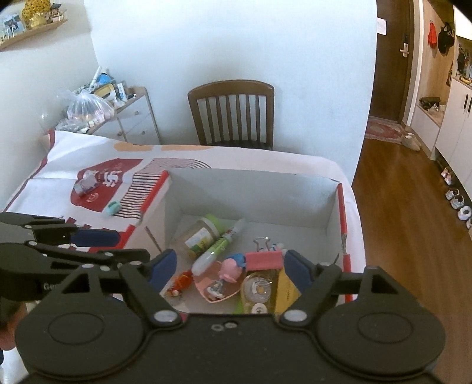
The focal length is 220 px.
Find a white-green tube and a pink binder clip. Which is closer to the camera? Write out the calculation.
White-green tube: pixel (220, 250), depth ~ 31.2 cm
Pink binder clip: pixel (264, 258), depth ~ 28.1 cm
Comparison: 28.1 < 31.2
Closer: pink binder clip
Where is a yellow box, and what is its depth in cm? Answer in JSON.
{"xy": [286, 288], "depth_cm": 25.9}
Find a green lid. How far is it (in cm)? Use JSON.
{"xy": [215, 223], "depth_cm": 33.9}
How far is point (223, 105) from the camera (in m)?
1.108
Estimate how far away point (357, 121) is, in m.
0.985
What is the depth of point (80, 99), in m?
0.767
